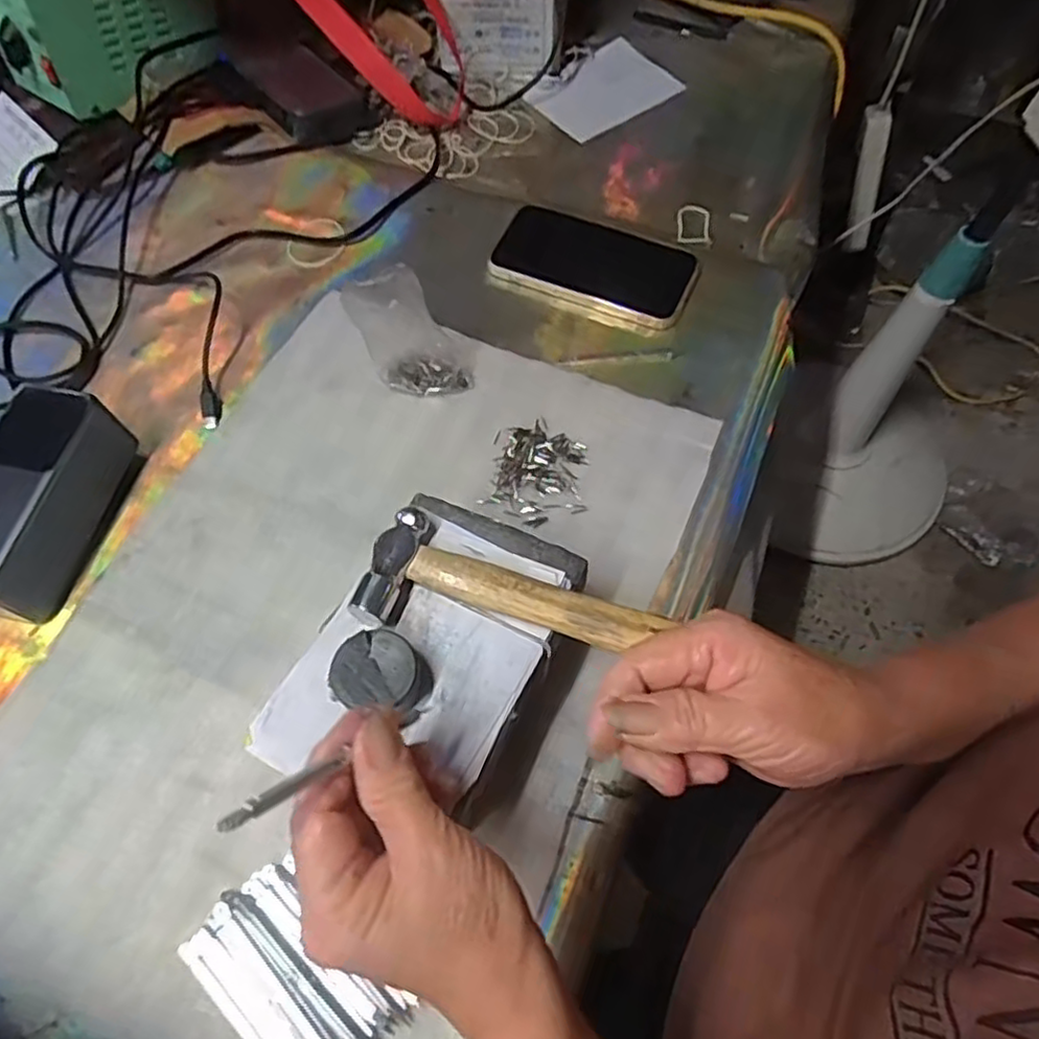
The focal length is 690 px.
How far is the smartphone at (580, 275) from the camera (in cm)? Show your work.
Edge pixels: (500, 238), (687, 299)
True span across the view ≈ 15.0 cm
Apparent span = √((687 - 500)² + (299 - 238)²) = 197 px
Depth = focal length · true span / apparent span = 690 · 15.0 / 197 = 52.5 cm
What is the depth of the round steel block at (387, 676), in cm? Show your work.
Edge pixels: (327, 676), (433, 676)
True span across the view ≈ 4.8 cm
Apparent span = 433 - 327 = 106 px
Depth = focal length · true span / apparent span = 690 · 4.8 / 106 = 31.2 cm
